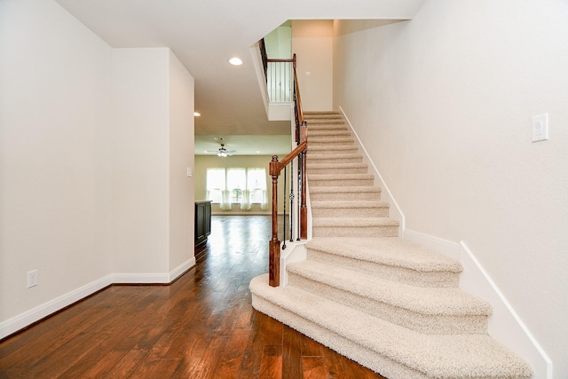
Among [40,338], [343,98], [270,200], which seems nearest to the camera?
[40,338]

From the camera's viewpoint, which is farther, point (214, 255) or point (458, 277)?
point (214, 255)

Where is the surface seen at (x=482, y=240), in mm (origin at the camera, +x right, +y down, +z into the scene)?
(1229, 319, 1633)

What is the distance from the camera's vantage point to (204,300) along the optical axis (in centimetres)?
239

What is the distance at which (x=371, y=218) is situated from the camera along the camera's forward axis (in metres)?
2.71

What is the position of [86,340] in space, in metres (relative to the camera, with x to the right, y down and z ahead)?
(-1.32, 1.01, 1.76)

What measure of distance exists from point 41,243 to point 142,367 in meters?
1.37

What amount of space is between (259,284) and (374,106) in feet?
8.58

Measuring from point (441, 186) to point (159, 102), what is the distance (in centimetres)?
288

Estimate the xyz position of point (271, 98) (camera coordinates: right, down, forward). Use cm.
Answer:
(-31, -219, 631)

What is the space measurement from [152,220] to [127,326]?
3.87 feet

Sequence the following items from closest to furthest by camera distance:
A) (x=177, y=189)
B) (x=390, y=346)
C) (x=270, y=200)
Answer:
(x=390, y=346) → (x=177, y=189) → (x=270, y=200)

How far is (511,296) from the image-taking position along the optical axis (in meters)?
1.42

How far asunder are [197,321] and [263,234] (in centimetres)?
405

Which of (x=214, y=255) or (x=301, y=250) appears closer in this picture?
(x=301, y=250)

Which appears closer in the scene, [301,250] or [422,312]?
[422,312]

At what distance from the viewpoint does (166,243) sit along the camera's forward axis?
288 centimetres

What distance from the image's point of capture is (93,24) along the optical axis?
97.8 inches

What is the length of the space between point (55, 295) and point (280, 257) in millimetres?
1883

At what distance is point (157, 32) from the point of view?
2602 mm

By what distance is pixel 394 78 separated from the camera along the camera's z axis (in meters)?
2.85

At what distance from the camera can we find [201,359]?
5.08 ft

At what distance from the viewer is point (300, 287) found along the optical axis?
7.13 ft
